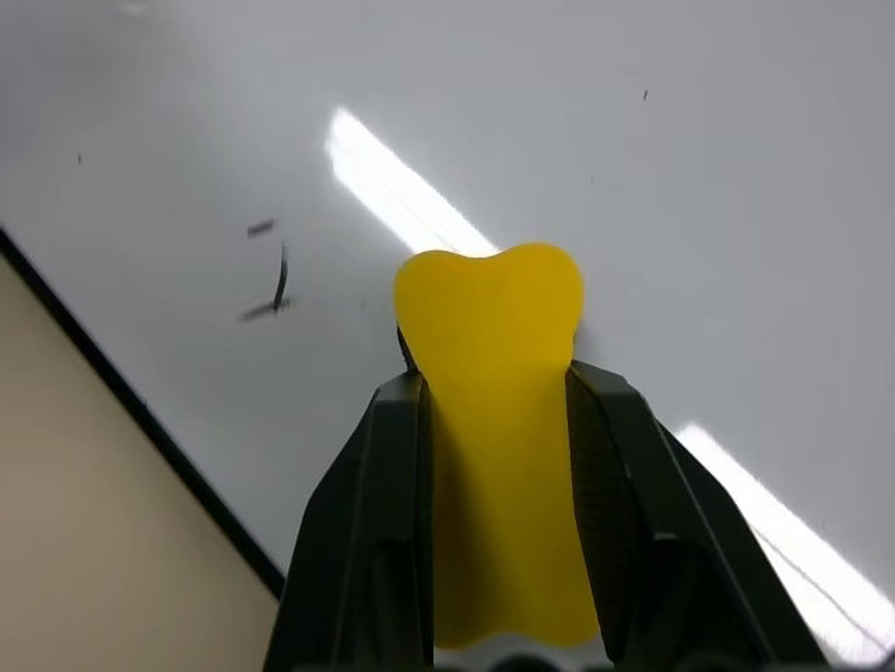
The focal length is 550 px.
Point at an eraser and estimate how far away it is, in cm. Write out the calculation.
Position in the image: (491, 422)
Endpoints: (487, 257), (503, 630)
Apparent span = √((503 - 487)² + (630 - 257)²) = 373 px
True span ≈ 6.3 cm
Depth = focal length × true span / apparent span = 550 × 6.3 / 373 = 9.3 cm
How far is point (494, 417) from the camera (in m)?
0.093
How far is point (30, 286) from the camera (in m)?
0.144
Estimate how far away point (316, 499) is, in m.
0.068
